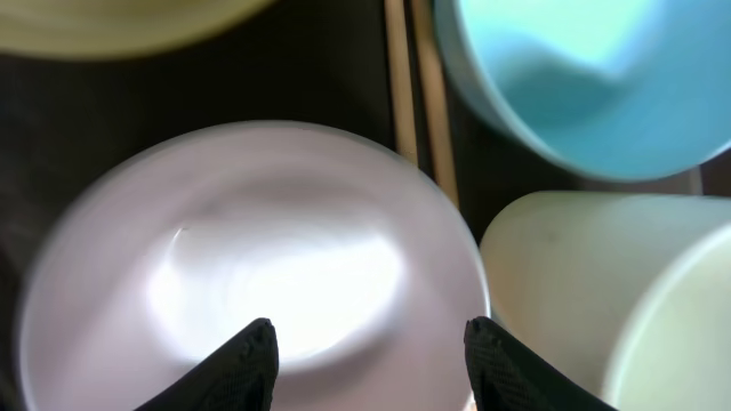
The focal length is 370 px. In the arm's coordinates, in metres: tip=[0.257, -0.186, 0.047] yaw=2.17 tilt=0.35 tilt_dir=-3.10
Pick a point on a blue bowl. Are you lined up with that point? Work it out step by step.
Blue bowl: pixel (631, 129)
Going straight down, the gripper lands at: (340, 271)
Error right in the picture ≈ 0.102 m
Error up in the picture ≈ 0.056 m
Picture right, in the arm's axes = (cos(yaw), sin(yaw)) = (cos(2.17), sin(2.17)) = (-0.564, 0.826)
Picture up, in the arm's axes = (-sin(yaw), cos(yaw)) = (-0.826, -0.564)
Move = error right * picture right + error up * picture up = 0.102 * (-0.564, 0.826) + 0.056 * (-0.826, -0.564) = (-0.104, 0.053) m
Goal = tip + move = (0.257, -0.186) + (-0.104, 0.053) = (0.153, -0.133) m
Length of the move = sqrt((-0.104)^2 + 0.053^2) = 0.117 m
Lined up (within 0.02 m)? 0.117 >= 0.02, so no
